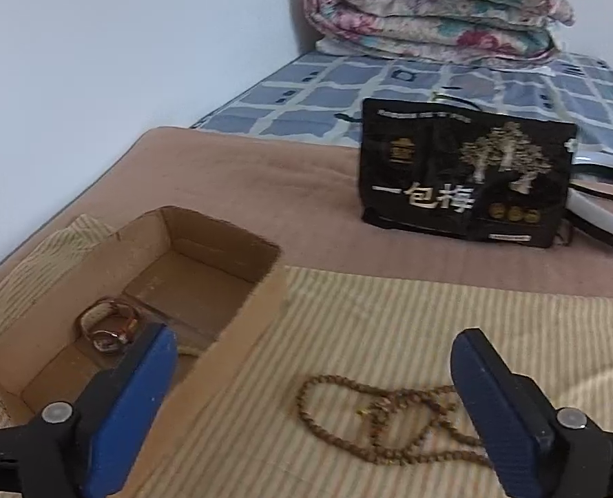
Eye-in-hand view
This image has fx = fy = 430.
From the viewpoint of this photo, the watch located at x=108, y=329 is 0.375 meters away.
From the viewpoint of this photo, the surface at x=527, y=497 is 0.066 meters away.
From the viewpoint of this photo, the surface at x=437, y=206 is 0.448 meters away.
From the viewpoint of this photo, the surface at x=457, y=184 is 0.430 meters away.
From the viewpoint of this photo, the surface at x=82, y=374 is 0.336 meters away.
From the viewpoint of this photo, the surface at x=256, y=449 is 0.290 meters away.
